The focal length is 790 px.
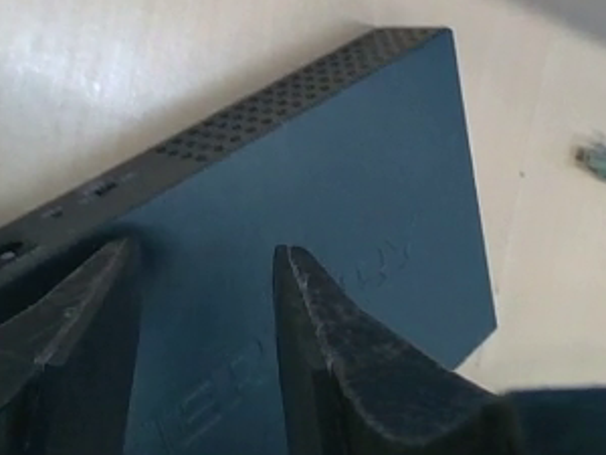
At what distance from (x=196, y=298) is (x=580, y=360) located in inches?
9.66

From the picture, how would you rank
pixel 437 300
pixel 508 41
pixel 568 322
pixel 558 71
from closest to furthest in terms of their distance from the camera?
pixel 437 300 < pixel 508 41 < pixel 558 71 < pixel 568 322

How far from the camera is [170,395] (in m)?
0.164

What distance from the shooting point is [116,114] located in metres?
0.170

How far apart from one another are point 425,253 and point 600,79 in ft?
0.506

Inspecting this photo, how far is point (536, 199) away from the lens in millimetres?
307

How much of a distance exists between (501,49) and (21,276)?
0.193 meters

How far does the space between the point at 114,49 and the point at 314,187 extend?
0.180 feet

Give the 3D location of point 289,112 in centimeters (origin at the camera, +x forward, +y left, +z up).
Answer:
(17.8, 0.3, 2.6)

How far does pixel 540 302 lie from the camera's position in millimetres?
323

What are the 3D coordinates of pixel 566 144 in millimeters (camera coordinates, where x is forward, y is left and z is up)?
(316, -102, 33)

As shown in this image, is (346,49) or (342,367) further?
(346,49)

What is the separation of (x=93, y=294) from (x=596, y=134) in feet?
0.887

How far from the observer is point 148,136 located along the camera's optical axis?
177 mm

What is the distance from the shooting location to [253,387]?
0.593ft

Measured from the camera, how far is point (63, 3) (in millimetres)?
156

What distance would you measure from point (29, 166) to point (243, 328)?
0.058 metres

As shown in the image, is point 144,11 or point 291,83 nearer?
point 144,11

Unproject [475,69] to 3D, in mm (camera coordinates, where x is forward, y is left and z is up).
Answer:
(264, -57, 52)

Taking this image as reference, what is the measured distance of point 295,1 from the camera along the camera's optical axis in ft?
0.661

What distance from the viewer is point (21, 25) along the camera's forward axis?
0.151 metres

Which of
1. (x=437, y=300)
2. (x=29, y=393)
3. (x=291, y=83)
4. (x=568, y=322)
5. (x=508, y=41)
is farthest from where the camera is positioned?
(x=568, y=322)

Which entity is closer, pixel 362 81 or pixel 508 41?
pixel 362 81
